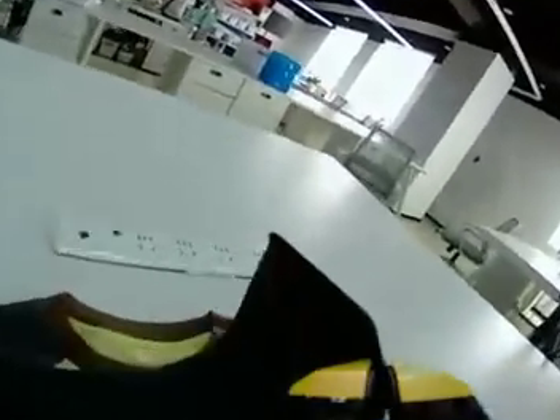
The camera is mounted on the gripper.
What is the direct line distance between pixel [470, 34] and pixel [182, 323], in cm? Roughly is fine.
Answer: Around 483 cm, point to point.
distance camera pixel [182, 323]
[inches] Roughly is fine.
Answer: Approximately 9 in.
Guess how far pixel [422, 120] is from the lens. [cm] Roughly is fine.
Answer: I'd say 406 cm.
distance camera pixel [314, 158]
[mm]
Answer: The camera is 941 mm from pixel [314, 158].
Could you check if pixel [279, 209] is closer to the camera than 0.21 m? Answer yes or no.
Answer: No.
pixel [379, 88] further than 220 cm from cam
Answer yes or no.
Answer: Yes.
